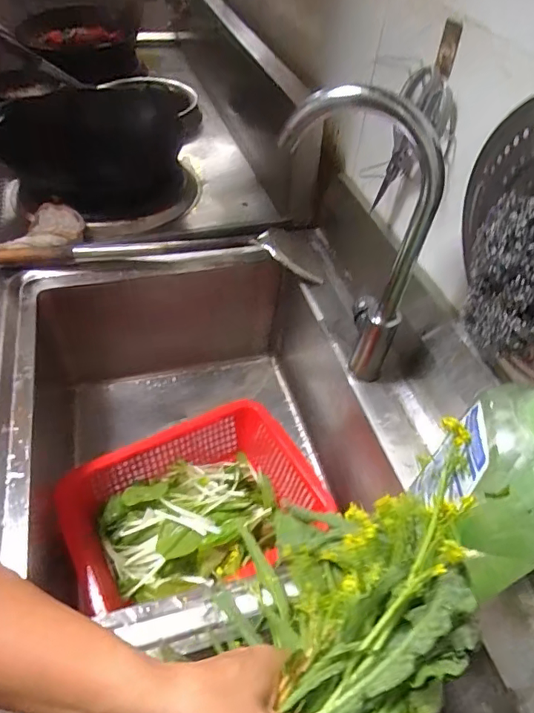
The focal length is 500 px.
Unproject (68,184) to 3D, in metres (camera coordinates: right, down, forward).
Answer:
(-0.505, -0.437, 1.265)

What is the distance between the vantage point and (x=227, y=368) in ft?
3.297

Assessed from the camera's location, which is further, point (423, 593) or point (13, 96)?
point (13, 96)

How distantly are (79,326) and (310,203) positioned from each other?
1.571ft

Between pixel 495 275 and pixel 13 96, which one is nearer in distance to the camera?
pixel 495 275

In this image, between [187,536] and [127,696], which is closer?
[127,696]

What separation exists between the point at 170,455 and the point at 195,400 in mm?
187

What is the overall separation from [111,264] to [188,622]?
0.557m

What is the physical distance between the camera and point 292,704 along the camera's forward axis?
31.6cm

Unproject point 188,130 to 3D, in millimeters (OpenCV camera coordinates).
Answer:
(-203, -580, 1275)

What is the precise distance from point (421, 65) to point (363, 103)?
17.7cm

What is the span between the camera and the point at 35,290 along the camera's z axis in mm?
771

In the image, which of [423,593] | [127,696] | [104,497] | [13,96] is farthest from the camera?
[13,96]

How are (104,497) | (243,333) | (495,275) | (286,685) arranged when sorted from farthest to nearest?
(243,333), (104,497), (495,275), (286,685)

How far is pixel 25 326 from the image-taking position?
2.371 ft

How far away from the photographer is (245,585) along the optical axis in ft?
1.597

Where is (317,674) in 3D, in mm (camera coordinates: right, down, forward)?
(33, 208, 326)

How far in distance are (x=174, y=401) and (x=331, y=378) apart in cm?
33.1

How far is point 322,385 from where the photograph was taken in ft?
3.494

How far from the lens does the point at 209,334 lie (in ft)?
3.284

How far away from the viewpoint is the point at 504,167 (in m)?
0.490

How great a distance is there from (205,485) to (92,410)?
30.9cm

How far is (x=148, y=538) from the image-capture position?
70.8 centimetres
